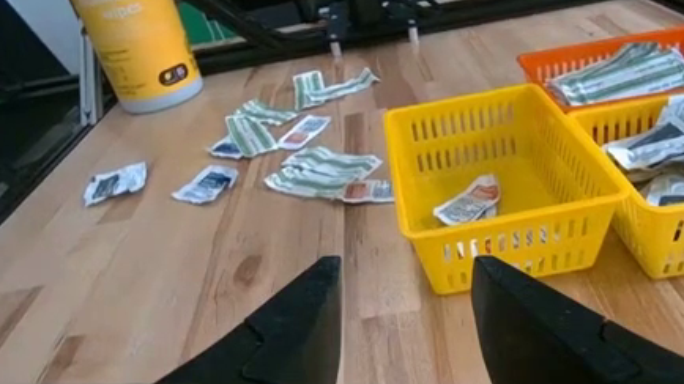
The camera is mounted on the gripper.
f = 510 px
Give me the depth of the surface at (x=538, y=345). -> 74 mm
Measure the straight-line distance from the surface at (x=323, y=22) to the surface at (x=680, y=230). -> 629 mm
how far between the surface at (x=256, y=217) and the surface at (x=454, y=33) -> 421 mm
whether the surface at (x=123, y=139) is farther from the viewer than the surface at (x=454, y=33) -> no
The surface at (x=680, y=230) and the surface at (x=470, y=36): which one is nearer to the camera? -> the surface at (x=680, y=230)
